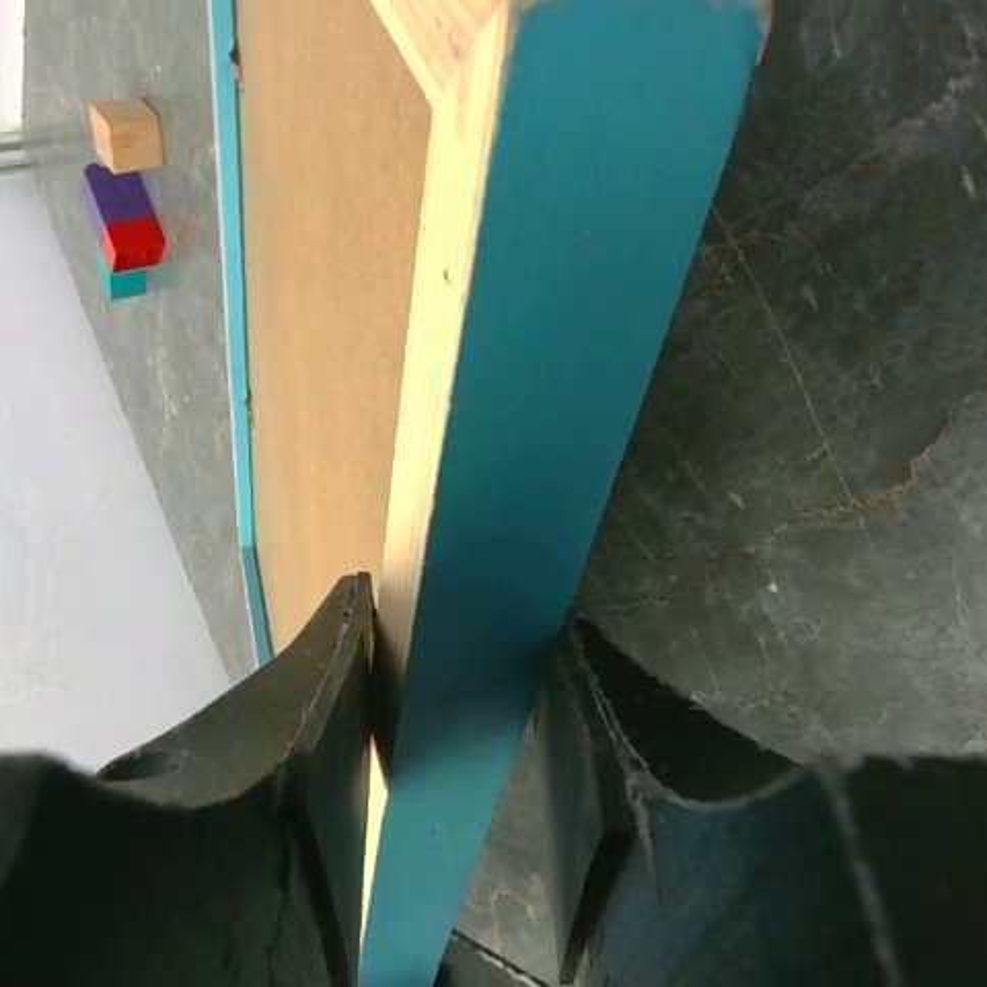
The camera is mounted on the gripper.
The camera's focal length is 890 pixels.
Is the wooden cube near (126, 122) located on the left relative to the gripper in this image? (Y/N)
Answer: Y.
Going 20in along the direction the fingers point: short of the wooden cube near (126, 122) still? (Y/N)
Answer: N.
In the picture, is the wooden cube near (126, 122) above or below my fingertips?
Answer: Above.
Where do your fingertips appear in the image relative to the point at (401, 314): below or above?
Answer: Below.
